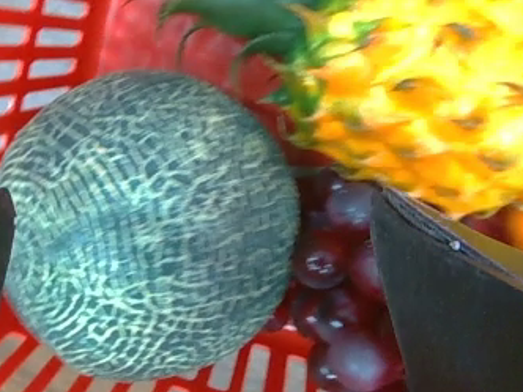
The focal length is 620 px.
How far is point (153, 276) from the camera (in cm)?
19.4
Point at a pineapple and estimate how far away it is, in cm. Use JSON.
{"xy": [438, 57], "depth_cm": 18.8}
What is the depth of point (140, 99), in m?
0.21
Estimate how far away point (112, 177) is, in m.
0.20
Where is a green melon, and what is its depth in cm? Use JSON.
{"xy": [152, 188], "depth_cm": 19.7}
